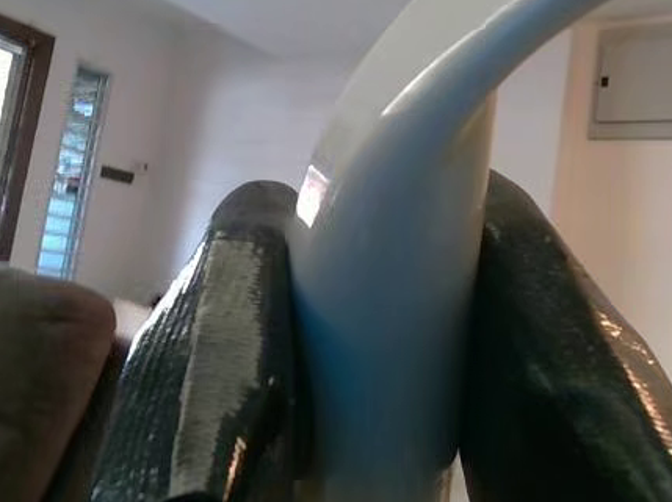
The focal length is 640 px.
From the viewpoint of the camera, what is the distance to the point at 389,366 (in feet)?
0.226

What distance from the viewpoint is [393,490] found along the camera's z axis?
7.8cm

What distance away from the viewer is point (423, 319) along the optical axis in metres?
0.067

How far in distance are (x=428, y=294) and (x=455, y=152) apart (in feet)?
0.049

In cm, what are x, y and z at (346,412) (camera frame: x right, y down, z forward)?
(0.1, 1.8, 7.2)

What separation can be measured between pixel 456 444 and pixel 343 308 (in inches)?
1.00

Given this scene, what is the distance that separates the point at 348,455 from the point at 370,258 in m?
0.026

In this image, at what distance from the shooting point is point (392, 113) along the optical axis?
0.198ft

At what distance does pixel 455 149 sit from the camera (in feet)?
0.199

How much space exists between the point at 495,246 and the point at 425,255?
0.010m

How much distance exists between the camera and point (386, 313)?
6.6cm

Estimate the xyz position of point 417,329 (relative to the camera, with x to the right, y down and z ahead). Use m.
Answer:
(0.008, 0.008, 0.067)

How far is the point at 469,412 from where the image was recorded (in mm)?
72

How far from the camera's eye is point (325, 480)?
7.8 centimetres

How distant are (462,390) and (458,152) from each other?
2.8 centimetres

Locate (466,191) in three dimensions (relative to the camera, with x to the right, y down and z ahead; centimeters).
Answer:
(1.3, -0.6, 6.3)

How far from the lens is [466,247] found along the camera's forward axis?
66 mm

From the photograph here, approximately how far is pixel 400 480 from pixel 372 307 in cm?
2.4
